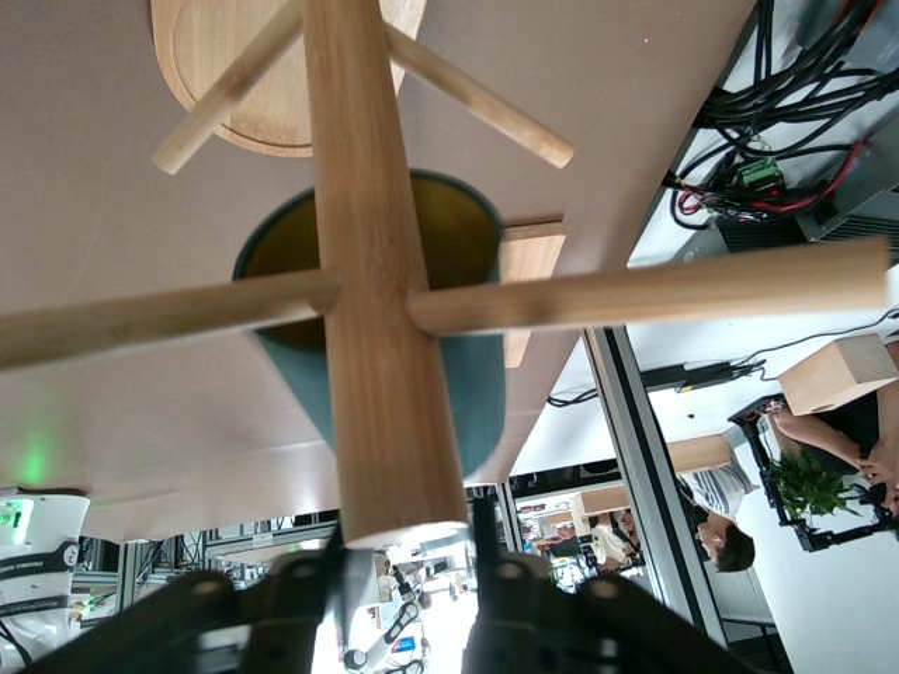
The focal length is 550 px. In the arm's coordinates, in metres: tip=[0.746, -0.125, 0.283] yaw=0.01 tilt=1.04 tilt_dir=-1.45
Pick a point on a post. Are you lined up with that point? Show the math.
Post: at (374, 280)
Going straight down, the gripper lands: above the image
Gap right in the image ≈ 0.003 m
Gap up in the image ≈ 0.077 m (measured in the arm's xy plane; from this camera angle, the point appears below the landing spot)
Image right, in the arm's axes = (cos(yaw), sin(yaw)) = (cos(0.01), sin(0.01)) = (1.000, 0.010)
Image up, in the arm's axes = (-sin(yaw), cos(yaw)) = (-0.010, 1.000)
Move = gap right × image right + gap up × image up = 0.003 × (1.000, 0.010) + 0.077 × (-0.010, 1.000) = (0.002, 0.077) m
New position = tip + move = (0.746, -0.125) + (0.002, 0.077) = (0.748, -0.048) m
Distance to move = √(0.002² + 0.077²) = 0.077 m
Lined up (within 0.02 m)? 0.077 ≥ 0.02, so no
